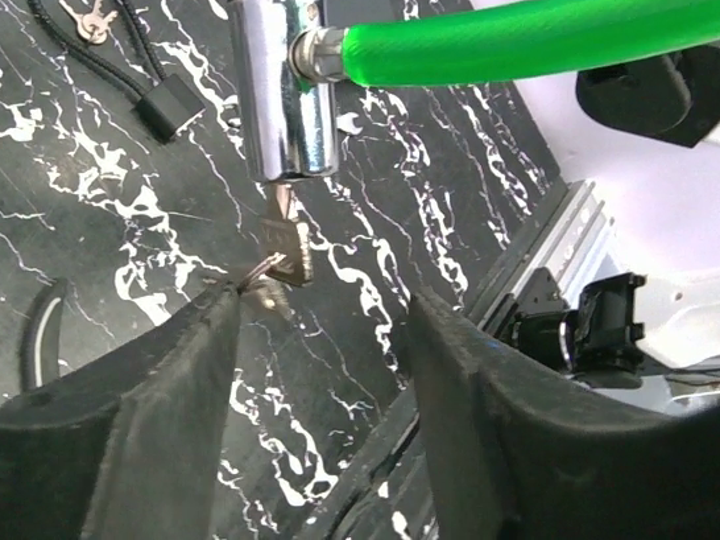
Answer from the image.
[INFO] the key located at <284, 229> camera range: 12.9cm
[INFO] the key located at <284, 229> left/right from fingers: 0.8cm to the left
